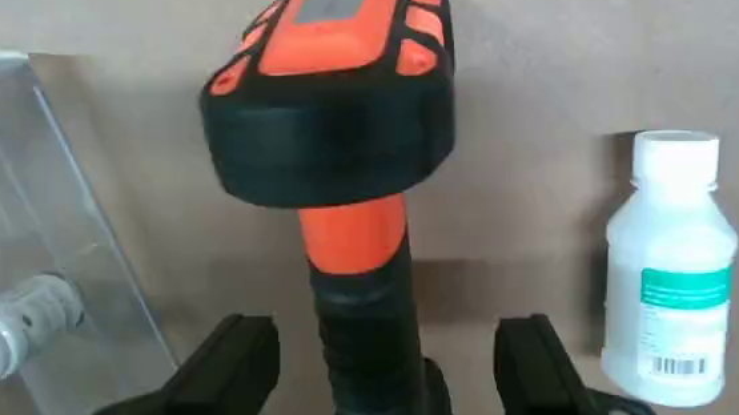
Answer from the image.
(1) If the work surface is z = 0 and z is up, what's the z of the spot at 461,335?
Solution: roughly 0.0 centimeters
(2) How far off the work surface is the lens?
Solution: roughly 21.3 centimeters
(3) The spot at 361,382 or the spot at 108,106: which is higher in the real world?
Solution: the spot at 361,382
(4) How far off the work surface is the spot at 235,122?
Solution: roughly 8.9 centimeters
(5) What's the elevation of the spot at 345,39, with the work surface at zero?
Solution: roughly 7.4 centimeters
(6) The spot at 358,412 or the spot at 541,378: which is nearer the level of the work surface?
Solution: the spot at 358,412
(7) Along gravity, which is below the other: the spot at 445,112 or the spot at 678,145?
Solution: the spot at 678,145
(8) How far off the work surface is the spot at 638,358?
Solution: roughly 3.8 centimeters
